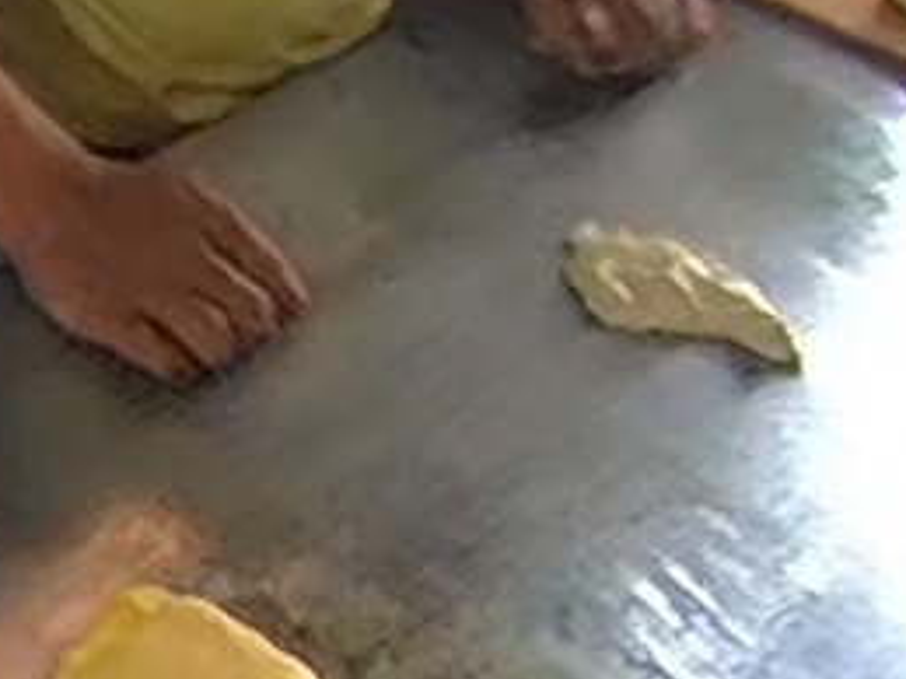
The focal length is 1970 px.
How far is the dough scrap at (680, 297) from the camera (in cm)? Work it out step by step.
Opposite edges: (561, 273), (794, 329)
Real span ≈ 11.8 cm
Span in pixels = √((794 − 561)² + (329 − 273)²) = 240 px
Distance from the camera = focal length × real span ÷ span in pixels = 1970 × 11.8 ÷ 240 = 96.9 cm
